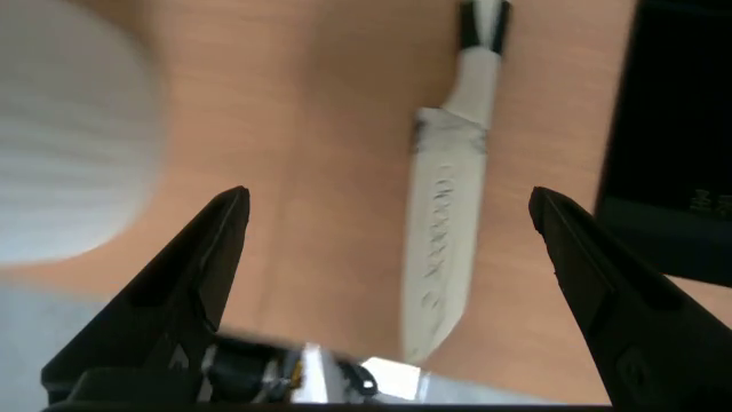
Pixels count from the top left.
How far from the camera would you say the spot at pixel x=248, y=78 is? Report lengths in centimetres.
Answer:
25.8 centimetres.
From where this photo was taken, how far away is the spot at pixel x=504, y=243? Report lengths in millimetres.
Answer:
253 millimetres.
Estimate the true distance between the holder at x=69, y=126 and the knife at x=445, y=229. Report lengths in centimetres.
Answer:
21.3 centimetres.
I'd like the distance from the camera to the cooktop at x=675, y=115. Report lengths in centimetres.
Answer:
24.9 centimetres.
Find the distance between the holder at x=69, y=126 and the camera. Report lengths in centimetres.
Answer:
18.2 centimetres.
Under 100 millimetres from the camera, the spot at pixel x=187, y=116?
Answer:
No.
